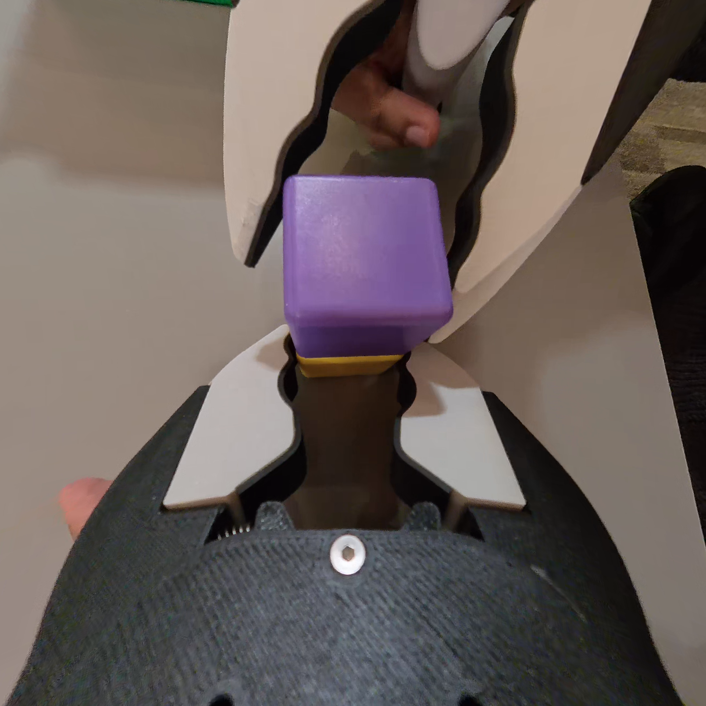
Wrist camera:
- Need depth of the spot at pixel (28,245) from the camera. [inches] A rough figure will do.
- 6 in
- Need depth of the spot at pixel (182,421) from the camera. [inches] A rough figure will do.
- 3 in
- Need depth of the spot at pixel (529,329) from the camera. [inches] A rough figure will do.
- 7 in
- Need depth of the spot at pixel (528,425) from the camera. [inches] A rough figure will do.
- 6 in
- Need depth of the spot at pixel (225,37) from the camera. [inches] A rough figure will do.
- 8 in
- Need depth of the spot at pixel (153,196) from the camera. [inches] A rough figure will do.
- 6 in
